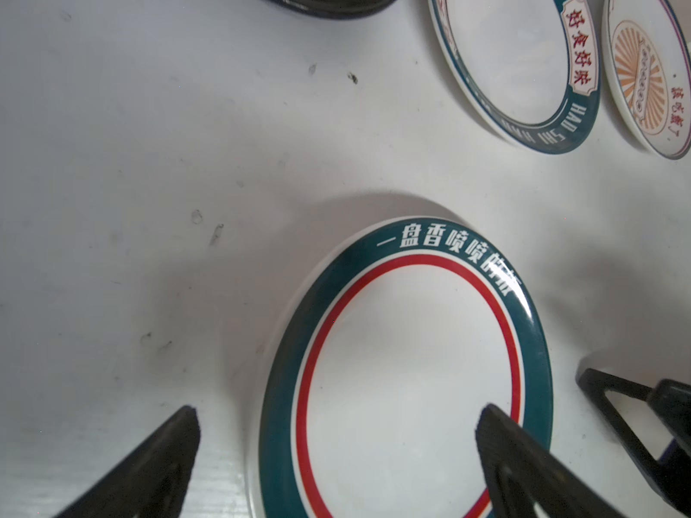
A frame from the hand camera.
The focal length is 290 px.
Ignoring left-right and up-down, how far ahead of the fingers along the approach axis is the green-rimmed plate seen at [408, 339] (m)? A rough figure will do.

about 0.06 m

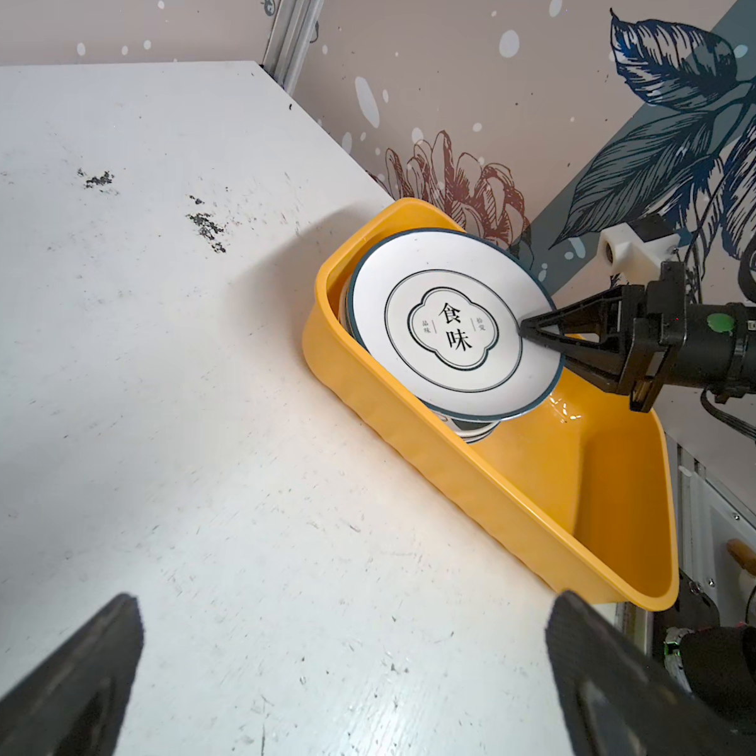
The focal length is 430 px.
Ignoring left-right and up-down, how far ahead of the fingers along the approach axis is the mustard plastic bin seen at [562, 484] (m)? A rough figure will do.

about 0.27 m

